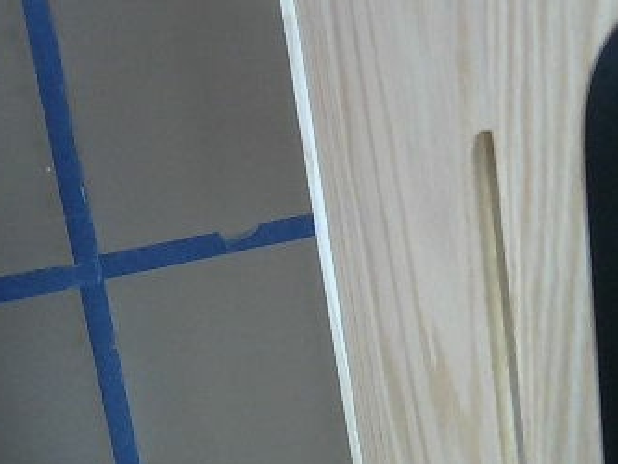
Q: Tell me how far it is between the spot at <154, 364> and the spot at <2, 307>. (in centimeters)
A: About 6.7 cm.
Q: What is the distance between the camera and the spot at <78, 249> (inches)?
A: About 14.4 in.
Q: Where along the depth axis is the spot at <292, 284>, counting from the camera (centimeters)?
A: About 39.5 cm.
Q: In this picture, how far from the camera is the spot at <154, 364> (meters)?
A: About 0.377 m.
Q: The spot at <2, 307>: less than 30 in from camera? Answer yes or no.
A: Yes.
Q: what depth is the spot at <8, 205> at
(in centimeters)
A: About 35.3 cm.
